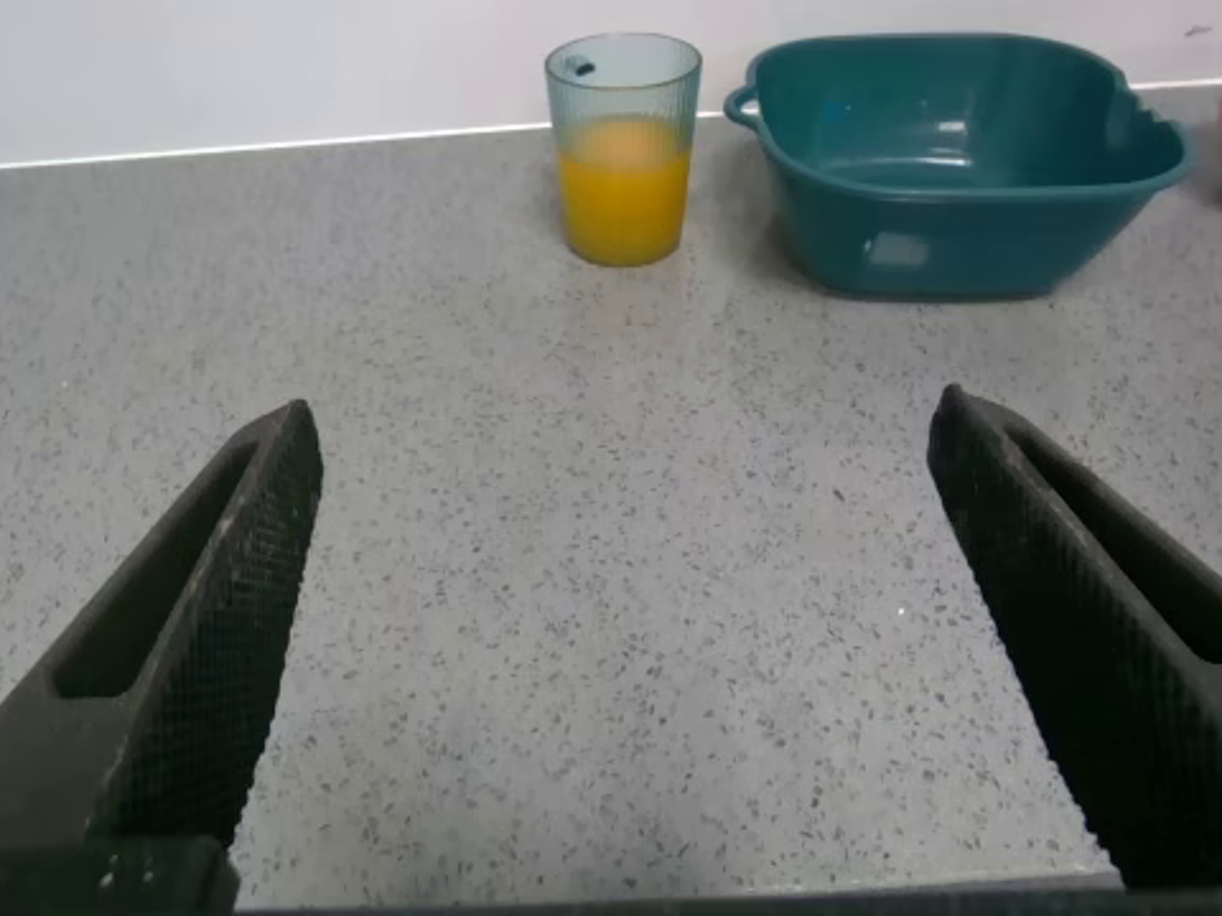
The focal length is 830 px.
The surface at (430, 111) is 1.7 centimetres above the counter.
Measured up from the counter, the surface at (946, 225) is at 6.2 centimetres.
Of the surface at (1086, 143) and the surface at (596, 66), the surface at (1086, 143) is lower.
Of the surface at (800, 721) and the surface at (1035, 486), the surface at (1035, 486) is higher.
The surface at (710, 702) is 0.0 centimetres above the counter.
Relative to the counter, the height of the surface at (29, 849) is 20.2 centimetres.
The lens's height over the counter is 26.5 centimetres.
